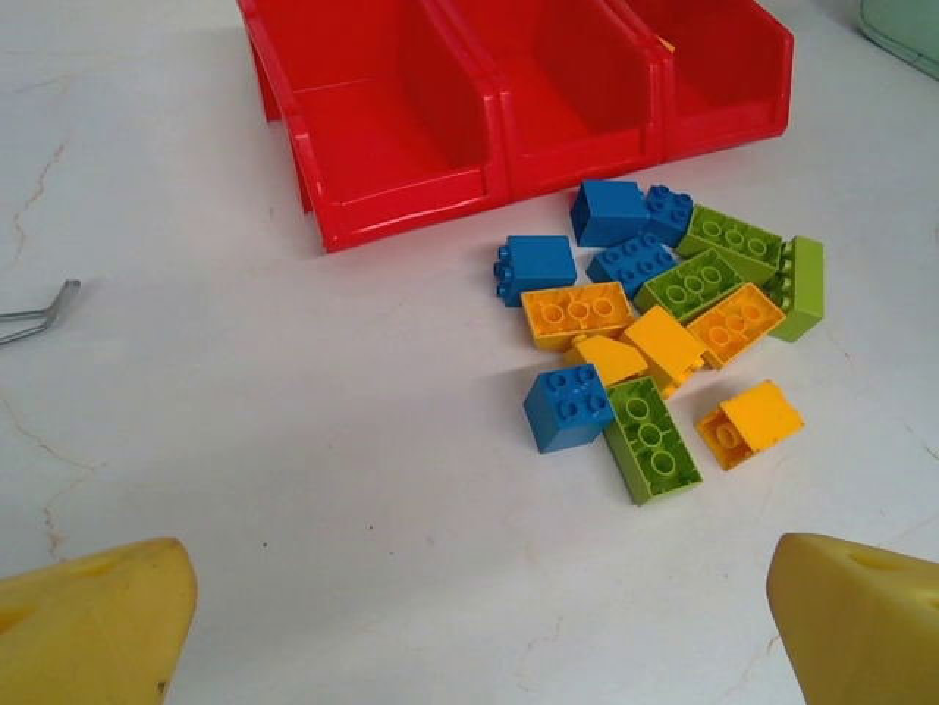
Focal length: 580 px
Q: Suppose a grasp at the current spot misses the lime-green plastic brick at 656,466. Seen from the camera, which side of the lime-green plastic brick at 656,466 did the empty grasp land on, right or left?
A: Left.
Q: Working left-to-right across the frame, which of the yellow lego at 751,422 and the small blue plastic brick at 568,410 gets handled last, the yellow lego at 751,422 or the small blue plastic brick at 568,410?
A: The yellow lego.
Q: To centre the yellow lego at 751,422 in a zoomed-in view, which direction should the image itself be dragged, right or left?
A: Left.
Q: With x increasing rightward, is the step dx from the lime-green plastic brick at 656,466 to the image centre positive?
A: No.
